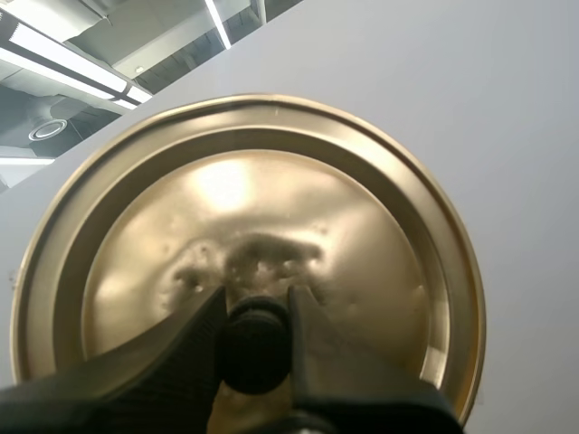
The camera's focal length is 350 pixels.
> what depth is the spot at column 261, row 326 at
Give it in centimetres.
approximately 10.7 cm
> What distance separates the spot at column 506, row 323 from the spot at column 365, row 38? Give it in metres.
approximately 0.330 m
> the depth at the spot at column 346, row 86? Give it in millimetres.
approximately 378 mm
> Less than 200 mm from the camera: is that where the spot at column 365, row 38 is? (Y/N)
N
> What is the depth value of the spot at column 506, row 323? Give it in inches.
approximately 13.3 in
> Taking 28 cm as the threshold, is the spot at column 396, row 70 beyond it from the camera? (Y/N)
Y
